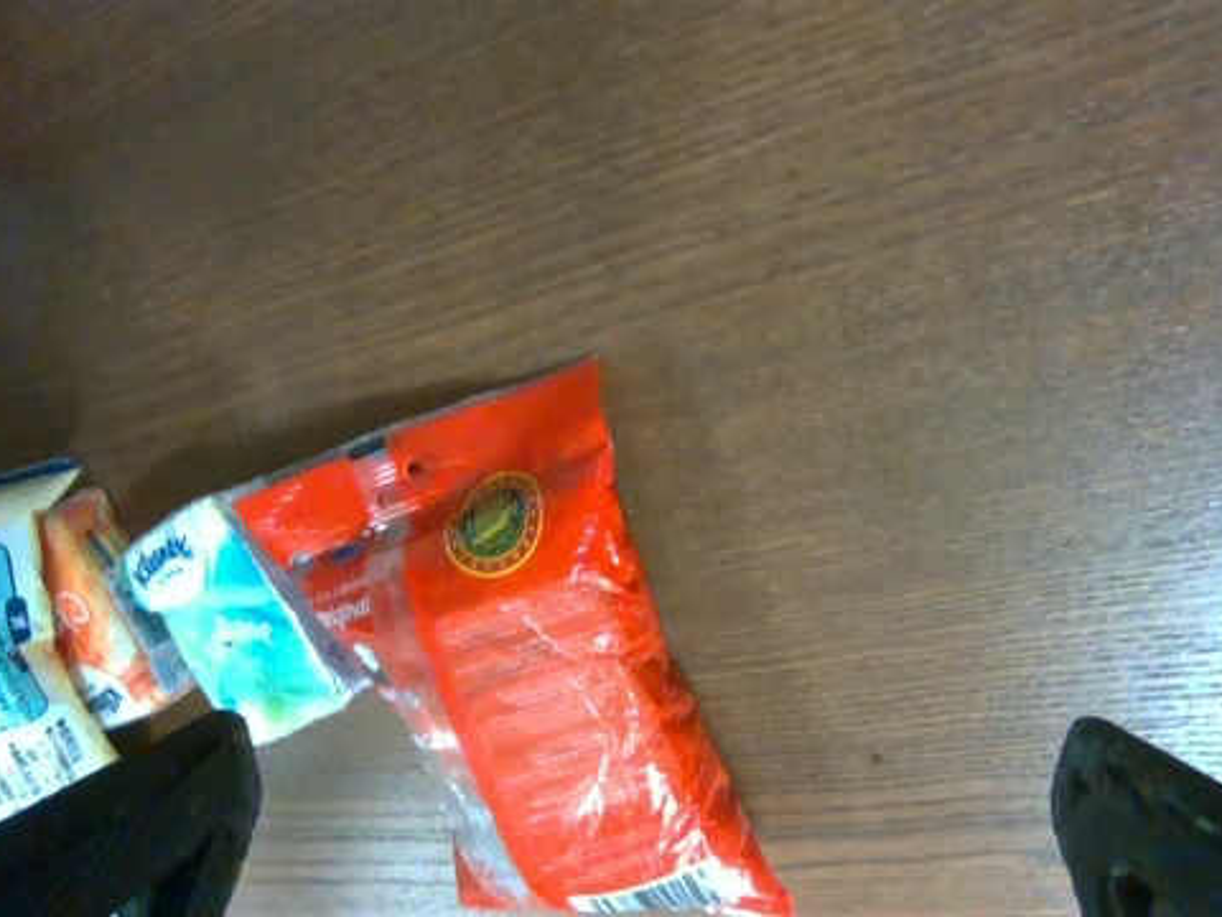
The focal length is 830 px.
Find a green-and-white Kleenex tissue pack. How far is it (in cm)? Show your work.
Position in the image: (278, 673)
Opposite edges: (158, 526), (315, 720)
Apparent span = sqrt((315 - 158)^2 + (720 - 526)^2) = 250 px
Actual span: about 7.3 cm
Distance from the camera = focal length * actual span / apparent span = 830 * 7.3 / 250 = 24.2 cm
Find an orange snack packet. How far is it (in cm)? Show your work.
Position in the image: (131, 676)
Opposite edges: (54, 508), (148, 715)
Apparent span = sqrt((148 - 54)^2 + (715 - 508)^2) = 227 px
Actual span: about 7.4 cm
Distance from the camera = focal length * actual span / apparent span = 830 * 7.4 / 227 = 27.1 cm
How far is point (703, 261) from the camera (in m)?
0.206
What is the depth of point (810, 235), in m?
0.197
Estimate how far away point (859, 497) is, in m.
0.211
